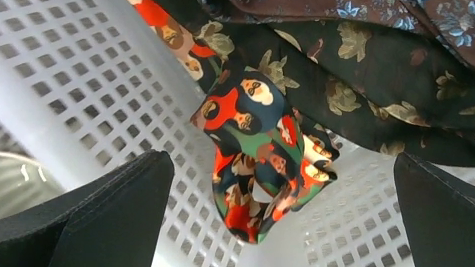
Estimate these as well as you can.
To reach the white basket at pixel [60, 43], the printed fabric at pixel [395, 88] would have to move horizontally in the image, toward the left.
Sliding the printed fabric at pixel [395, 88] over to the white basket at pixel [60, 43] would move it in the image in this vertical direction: up.
